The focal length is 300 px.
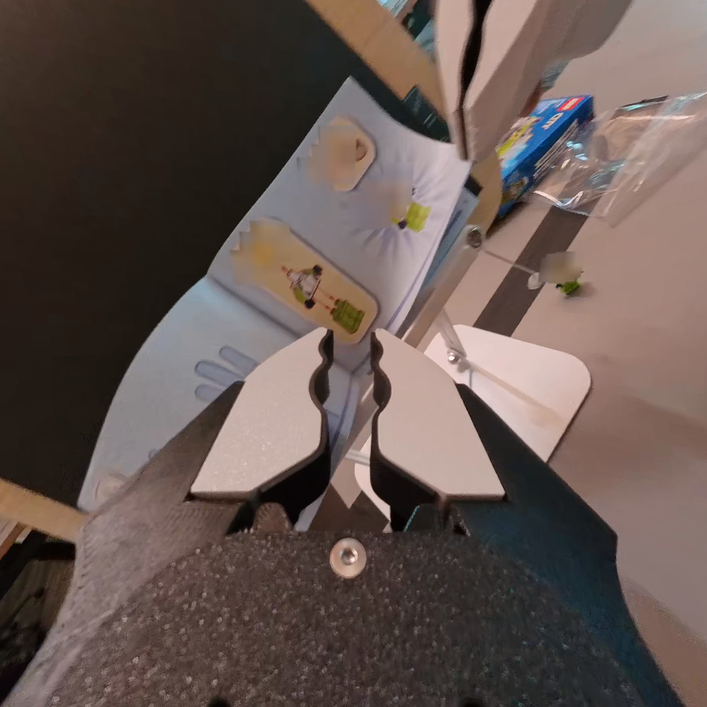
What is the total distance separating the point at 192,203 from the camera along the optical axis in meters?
0.15

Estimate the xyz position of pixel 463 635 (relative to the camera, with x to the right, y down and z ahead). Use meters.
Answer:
(0.015, 0.039, 0.041)

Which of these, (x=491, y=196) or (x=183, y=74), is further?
(x=491, y=196)

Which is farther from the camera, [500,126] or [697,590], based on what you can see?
[697,590]

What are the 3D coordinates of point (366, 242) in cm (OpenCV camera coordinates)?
(0.7, -6.5, 17.3)

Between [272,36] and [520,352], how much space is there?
12.02 inches

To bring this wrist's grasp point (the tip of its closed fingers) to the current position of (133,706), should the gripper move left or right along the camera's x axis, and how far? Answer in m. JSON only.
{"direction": "left", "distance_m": 0.025}

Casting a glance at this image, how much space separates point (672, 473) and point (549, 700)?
255 mm

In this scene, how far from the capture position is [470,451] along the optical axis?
0.238ft

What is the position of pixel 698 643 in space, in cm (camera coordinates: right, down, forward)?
(19.2, 16.1, 16.5)

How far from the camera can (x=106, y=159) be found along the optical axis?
0.14 m

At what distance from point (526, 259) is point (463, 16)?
289mm

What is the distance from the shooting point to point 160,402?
0.15 m

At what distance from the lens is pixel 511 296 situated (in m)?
0.34

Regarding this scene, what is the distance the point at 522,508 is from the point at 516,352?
0.28 meters

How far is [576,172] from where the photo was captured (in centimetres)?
35.1

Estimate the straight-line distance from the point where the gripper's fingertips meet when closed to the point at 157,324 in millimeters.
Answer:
99

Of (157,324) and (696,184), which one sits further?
(696,184)

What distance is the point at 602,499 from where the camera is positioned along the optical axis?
0.22 metres

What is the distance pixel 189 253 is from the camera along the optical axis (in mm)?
152

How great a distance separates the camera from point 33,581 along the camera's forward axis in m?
2.89

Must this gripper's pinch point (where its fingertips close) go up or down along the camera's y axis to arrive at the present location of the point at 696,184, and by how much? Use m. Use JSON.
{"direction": "up", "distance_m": 0.148}

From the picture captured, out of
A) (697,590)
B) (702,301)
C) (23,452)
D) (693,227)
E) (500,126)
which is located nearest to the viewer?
(500,126)

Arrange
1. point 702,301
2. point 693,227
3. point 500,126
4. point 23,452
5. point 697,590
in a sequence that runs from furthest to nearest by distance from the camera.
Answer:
point 693,227 > point 702,301 > point 697,590 > point 23,452 > point 500,126

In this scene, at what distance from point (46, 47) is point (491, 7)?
0.19m

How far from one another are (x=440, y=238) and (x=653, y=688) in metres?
0.18

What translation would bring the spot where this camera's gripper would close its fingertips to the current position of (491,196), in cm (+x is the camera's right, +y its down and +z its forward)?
(9.5, -9.8, 5.9)
